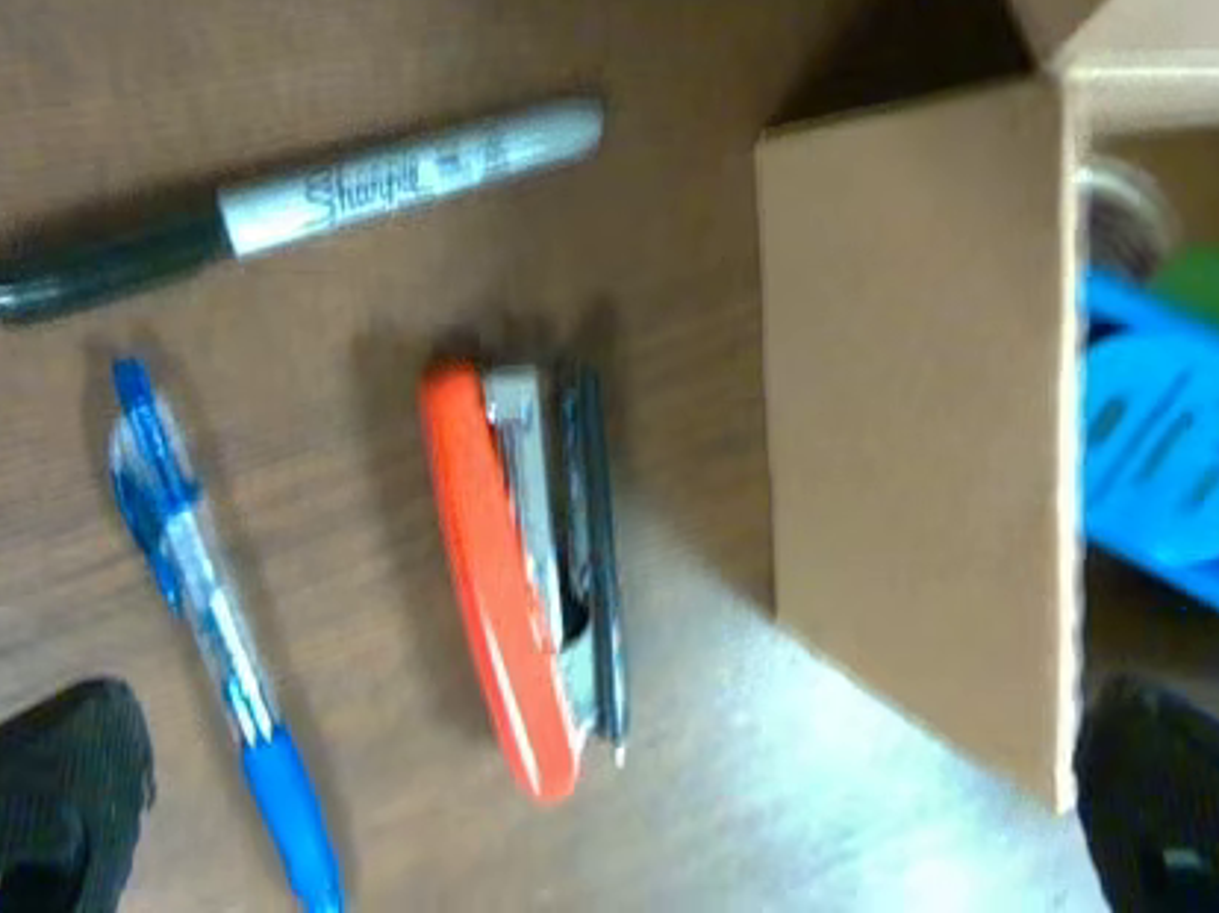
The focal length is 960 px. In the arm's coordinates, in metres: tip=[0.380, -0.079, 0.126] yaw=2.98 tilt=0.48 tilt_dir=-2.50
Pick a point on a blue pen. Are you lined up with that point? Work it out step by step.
Blue pen: pixel (160, 490)
Going straight down, the gripper lands at: (427, 471)
Offset right in the picture: about -0.055 m
Offset up in the picture: about -0.002 m
Picture right, in the arm's axes = (cos(yaw), sin(yaw)) = (cos(2.98), sin(2.98)) = (-0.987, 0.161)
Picture up, in the arm's axes = (-sin(yaw), cos(yaw)) = (-0.161, -0.987)
Move = offset right * picture right + offset up * picture up = -0.055 * (-0.987, 0.161) + (-0.002) * (-0.161, -0.987) = (0.055, -0.007) m
New position = tip + move = (0.380, -0.079) + (0.055, -0.007) = (0.435, -0.086) m
Length of the move = sqrt(0.055^2 + (-0.007)^2) = 0.055 m
Lined up (within 0.02 m)? 0.055 >= 0.02, so no
